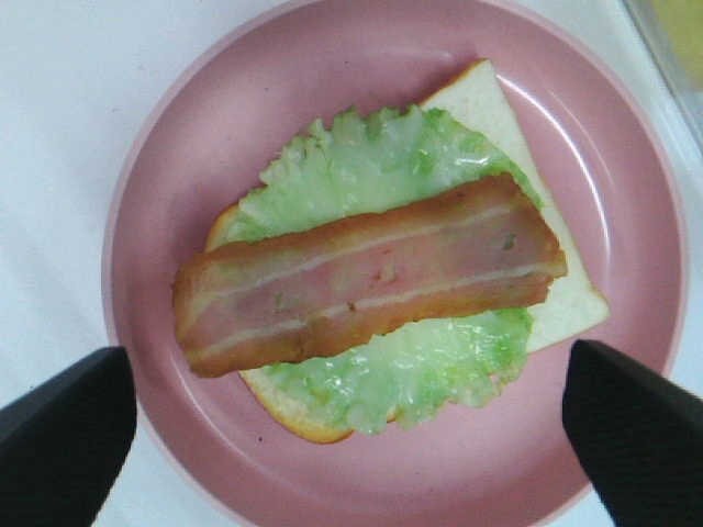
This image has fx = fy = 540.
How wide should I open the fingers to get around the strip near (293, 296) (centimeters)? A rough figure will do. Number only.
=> 4
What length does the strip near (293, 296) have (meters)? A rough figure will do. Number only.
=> 0.12
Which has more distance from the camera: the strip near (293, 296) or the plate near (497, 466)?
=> plate
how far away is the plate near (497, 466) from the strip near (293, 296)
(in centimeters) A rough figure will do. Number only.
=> 12
